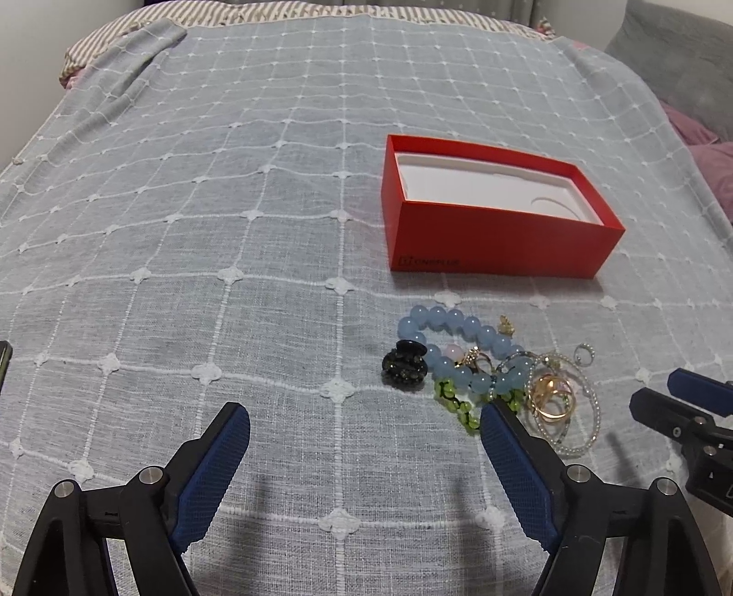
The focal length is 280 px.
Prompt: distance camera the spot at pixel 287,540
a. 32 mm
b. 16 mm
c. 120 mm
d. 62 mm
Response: c

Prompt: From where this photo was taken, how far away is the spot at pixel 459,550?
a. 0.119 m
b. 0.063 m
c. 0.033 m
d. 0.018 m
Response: a

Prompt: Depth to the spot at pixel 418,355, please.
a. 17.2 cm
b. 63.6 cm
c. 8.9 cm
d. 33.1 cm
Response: a

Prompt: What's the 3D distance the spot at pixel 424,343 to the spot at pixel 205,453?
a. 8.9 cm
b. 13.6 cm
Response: b

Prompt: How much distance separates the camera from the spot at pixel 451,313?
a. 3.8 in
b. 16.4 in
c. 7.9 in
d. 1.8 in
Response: c

